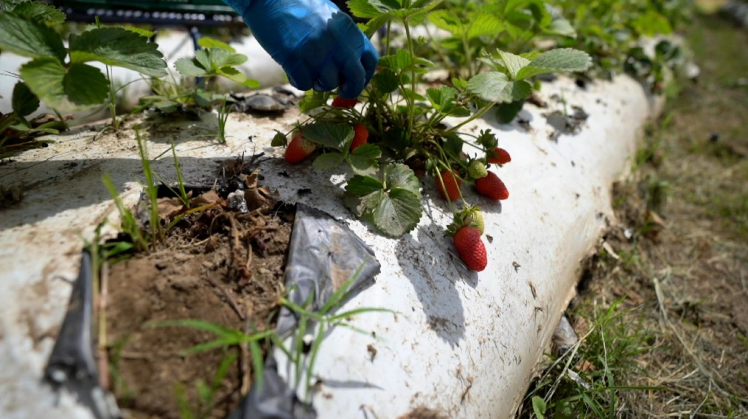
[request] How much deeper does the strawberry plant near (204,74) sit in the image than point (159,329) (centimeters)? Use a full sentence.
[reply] The distance from the camera to the strawberry plant near (204,74) minus the distance to point (159,329) comes out to 22.4cm.
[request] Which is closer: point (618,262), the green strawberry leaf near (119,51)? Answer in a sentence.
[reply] Of point (618,262) and the green strawberry leaf near (119,51), nearest the camera position is the green strawberry leaf near (119,51).
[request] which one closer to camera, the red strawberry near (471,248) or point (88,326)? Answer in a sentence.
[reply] When the red strawberry near (471,248) and point (88,326) are compared by distance to the camera, the closer is point (88,326).
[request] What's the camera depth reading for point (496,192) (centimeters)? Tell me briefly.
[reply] Point (496,192) lies at roughly 63.5cm from the camera.
